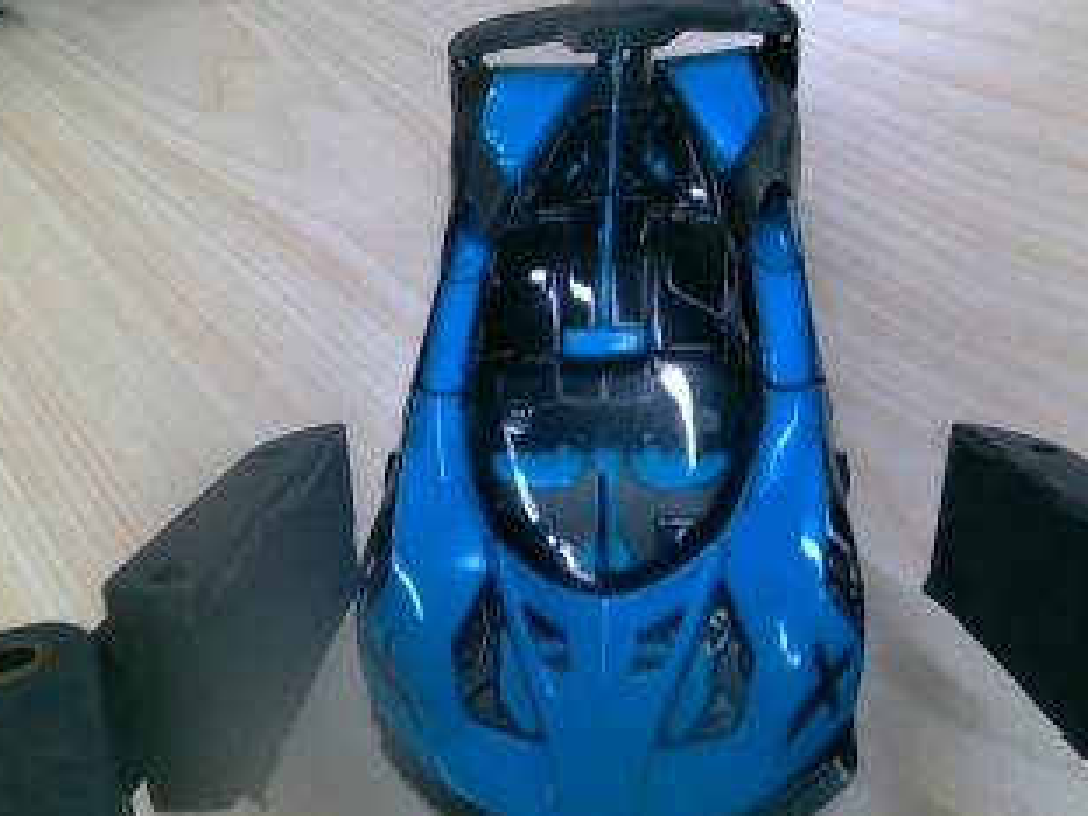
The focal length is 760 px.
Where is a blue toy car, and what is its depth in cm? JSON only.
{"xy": [610, 614], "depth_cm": 9.9}
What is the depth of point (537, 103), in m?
0.140
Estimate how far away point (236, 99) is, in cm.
21.0
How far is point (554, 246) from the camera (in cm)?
12.4
